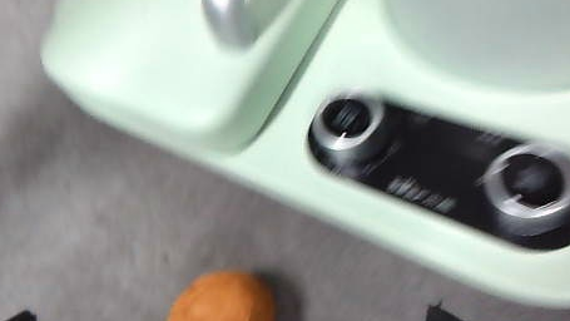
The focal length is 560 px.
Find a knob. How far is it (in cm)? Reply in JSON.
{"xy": [534, 182], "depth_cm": 23.5}
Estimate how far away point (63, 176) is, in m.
0.444
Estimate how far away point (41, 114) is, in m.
0.481
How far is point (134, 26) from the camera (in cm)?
34.9
